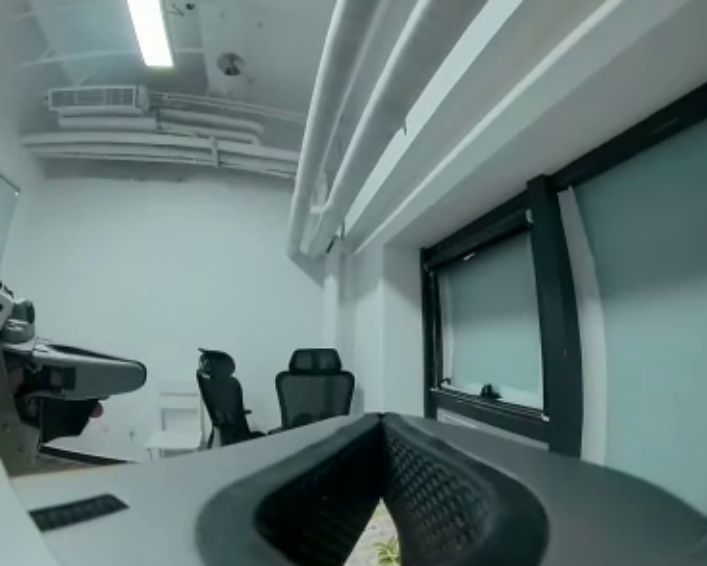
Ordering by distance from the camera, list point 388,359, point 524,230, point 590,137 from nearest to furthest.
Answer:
point 590,137
point 524,230
point 388,359

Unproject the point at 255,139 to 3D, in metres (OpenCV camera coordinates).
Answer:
(-0.830, -1.159, 2.209)

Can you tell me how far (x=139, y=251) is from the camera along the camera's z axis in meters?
2.146

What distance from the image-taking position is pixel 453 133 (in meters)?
0.982

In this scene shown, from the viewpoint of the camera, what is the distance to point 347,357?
2204mm

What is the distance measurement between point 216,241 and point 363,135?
1792 millimetres

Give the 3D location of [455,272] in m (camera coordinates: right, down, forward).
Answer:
(0.561, -0.056, 1.537)

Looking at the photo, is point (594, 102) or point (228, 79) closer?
point (594, 102)

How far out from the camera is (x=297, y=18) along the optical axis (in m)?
1.554

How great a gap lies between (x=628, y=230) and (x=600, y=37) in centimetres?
54.9

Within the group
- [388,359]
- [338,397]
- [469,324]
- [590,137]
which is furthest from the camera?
[338,397]

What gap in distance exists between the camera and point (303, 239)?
2418 mm

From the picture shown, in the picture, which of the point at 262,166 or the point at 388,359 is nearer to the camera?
the point at 388,359

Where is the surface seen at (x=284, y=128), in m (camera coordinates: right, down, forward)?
(-0.672, -1.419, 2.488)

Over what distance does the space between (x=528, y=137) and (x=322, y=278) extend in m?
2.104

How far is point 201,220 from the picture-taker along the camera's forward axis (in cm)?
234.7

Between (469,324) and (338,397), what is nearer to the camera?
(469,324)

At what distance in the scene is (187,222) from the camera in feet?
7.569

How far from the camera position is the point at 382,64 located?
173.2 centimetres

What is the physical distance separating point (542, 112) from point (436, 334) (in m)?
1.234

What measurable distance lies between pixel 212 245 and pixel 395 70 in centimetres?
209.5

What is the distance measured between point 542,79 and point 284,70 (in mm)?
2121

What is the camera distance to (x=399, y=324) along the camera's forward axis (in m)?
1.613
